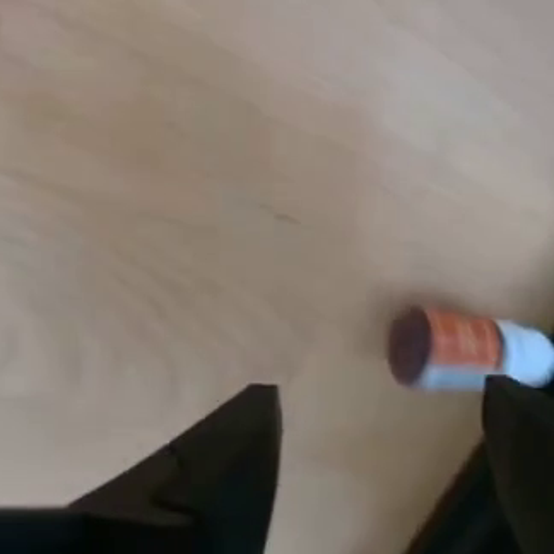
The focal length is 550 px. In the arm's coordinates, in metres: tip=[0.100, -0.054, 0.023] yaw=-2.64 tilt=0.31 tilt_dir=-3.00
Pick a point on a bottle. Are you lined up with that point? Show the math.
Bottle: pixel (452, 347)
Spot straight below the gripper: (351, 339)
Offset right in the picture ≈ 0.019 m
Offset up in the picture ≈ 0.003 m
Picture right, in the arm's axes = (cos(yaw), sin(yaw)) = (cos(-2.64), sin(-2.64)) = (-0.877, -0.481)
Picture up, in the arm's axes = (-sin(yaw), cos(yaw)) = (0.481, -0.877)
Move = offset right · picture right + offset up · picture up = 0.019 · (-0.877, -0.481) + 0.003 · (0.481, -0.877) = (-0.015, -0.012) m
New position = tip + move = (0.100, -0.054) + (-0.015, -0.012) = (0.085, -0.066) m
Length of the move = √((-0.015)² + (-0.012)²) = 0.019 m
Lined up (within 0.02 m)? 0.019 < 0.02, so yes
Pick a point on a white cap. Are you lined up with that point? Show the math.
White cap: pixel (536, 359)
Spot straight below the gripper: (351, 339)
Offset right in the picture ≈ 0.041 m
Offset up in the picture ≈ -0.004 m
Picture right, in the arm's axes = (cos(yaw), sin(yaw)) = (cos(-2.64), sin(-2.64)) = (-0.877, -0.481)
Picture up, in the arm's axes = (-sin(yaw), cos(yaw)) = (0.481, -0.877)
Move = offset right · picture right + offset up · picture up = 0.041 · (-0.877, -0.481) + (-0.004) · (0.481, -0.877) = (-0.038, -0.016) m
New position = tip + move = (0.100, -0.054) + (-0.038, -0.016) = (0.062, -0.070) m
Length of the move = √((-0.038)² + (-0.016)²) = 0.041 m
Lined up (within 0.02 m)? 0.041 ≥ 0.02, so no
